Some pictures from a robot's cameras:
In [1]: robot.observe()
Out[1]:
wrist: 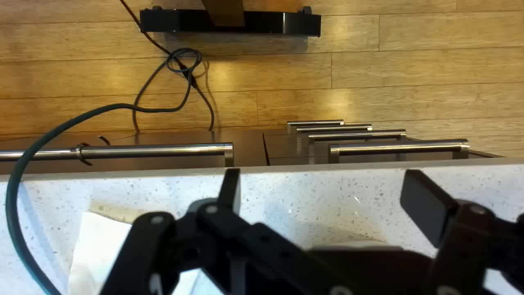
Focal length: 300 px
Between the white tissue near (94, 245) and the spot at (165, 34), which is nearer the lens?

white tissue near (94, 245)

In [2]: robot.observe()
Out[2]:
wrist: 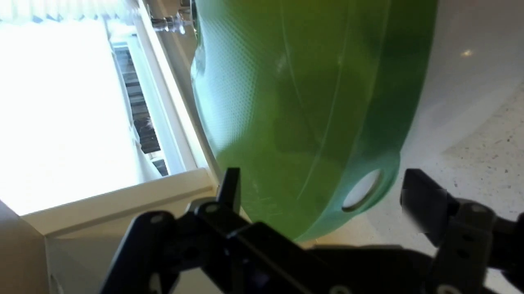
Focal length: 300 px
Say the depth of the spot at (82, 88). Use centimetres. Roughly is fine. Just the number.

84

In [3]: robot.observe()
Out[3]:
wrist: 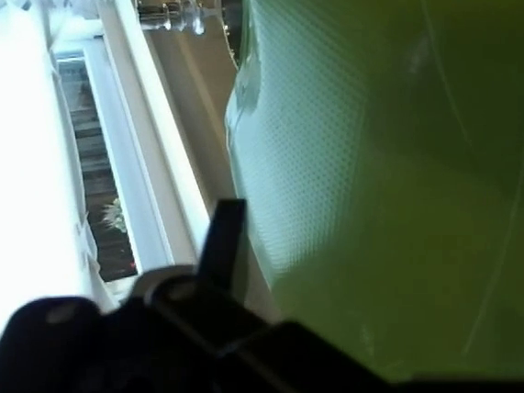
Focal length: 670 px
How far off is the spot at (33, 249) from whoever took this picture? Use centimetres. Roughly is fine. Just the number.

83

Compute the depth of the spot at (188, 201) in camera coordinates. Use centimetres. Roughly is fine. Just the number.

85

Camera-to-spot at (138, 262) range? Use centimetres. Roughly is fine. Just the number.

91

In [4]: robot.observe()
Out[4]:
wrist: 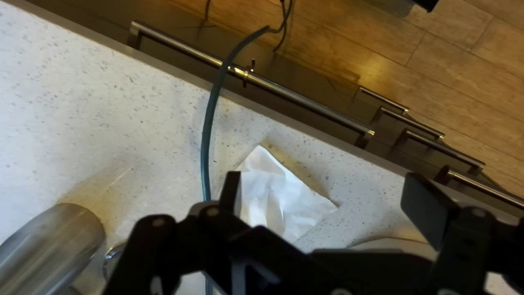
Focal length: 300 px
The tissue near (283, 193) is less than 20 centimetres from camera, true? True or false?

false

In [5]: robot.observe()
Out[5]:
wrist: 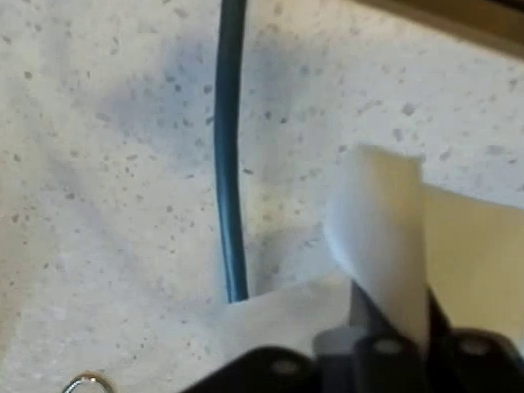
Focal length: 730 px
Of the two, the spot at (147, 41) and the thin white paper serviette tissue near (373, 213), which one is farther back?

spot at (147, 41)

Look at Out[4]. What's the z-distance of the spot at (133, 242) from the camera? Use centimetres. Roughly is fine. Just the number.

10

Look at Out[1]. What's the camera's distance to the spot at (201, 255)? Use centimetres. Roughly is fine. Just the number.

12

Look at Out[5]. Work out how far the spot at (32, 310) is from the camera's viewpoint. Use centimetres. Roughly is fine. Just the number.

32

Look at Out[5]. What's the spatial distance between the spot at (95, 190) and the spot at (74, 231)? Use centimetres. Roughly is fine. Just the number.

2

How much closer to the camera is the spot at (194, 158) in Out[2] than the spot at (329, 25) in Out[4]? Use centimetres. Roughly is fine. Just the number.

32

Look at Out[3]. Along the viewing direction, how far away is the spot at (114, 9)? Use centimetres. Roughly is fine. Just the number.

117

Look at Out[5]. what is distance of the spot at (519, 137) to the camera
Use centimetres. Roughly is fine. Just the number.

28

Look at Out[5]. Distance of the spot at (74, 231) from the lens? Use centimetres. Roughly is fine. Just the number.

30

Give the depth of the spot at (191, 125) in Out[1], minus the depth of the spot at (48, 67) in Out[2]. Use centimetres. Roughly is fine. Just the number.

33

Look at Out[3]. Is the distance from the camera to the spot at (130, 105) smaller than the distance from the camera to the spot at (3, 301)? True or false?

false

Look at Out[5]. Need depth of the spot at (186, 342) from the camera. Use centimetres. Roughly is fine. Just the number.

32

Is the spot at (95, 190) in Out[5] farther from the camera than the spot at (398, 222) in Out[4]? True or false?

false

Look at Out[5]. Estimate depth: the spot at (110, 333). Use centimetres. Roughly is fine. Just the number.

32

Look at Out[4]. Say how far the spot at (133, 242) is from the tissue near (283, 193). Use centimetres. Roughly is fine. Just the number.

25

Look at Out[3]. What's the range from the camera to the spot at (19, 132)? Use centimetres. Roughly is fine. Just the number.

94

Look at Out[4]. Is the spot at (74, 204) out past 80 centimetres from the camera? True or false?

false

